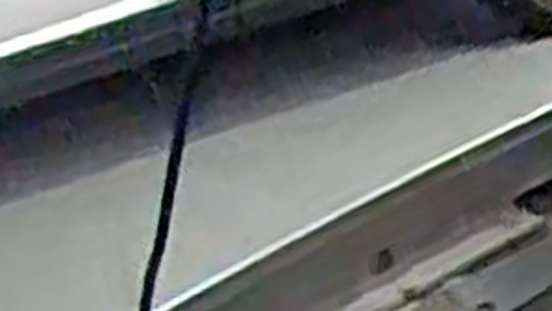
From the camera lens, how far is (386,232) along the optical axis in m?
0.90

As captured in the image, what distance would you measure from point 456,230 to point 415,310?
0.229 feet

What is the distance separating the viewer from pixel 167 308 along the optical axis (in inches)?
33.07

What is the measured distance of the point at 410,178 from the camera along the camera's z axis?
92.5cm

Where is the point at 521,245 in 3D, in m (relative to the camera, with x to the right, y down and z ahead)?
(0.175, 0.064, 0.911)

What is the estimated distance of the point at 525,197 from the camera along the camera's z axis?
3.176ft

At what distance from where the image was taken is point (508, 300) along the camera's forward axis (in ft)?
2.78

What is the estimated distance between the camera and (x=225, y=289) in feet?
2.82

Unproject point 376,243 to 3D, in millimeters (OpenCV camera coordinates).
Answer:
(71, 61, 897)

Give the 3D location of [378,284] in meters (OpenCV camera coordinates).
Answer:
(0.072, 0.090, 0.902)

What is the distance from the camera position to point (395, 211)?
0.91 m

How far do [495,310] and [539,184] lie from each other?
0.576 feet

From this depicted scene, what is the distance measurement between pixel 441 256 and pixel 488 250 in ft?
0.11

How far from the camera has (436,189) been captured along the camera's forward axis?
933 millimetres

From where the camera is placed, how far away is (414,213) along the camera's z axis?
0.92 m
